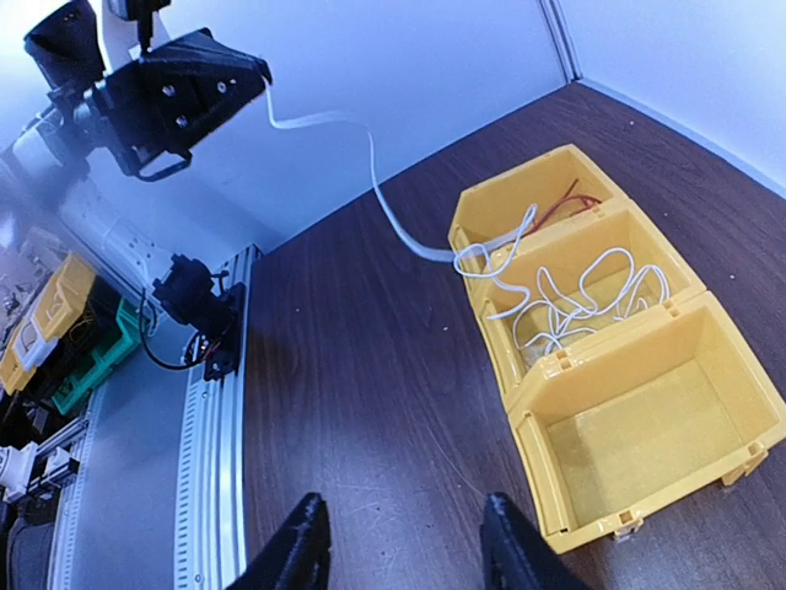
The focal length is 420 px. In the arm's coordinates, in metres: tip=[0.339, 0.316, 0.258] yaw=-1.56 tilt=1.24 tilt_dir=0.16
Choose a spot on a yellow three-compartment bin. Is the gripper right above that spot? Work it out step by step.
Yellow three-compartment bin: pixel (653, 406)
Where the gripper would land: (540, 578)
Offset right in the image: about 0.117 m
Offset up in the image: about 0.111 m
Image right, in the arm's axes = (cos(yaw), sin(yaw)) = (cos(-1.56), sin(-1.56)) = (0.011, -1.000)
Image up, in the arm's axes = (-sin(yaw), cos(yaw)) = (1.000, 0.011)
Move = offset right * image right + offset up * image up = 0.117 * (0.011, -1.000) + 0.111 * (1.000, 0.011) = (0.112, -0.116) m
New position = tip + move = (0.339, 0.316) + (0.112, -0.116) = (0.451, 0.200) m
Distance to move = sqrt(0.112^2 + (-0.116)^2) = 0.161 m
Lined up (within 0.02 m)? 0.161 >= 0.02, so no
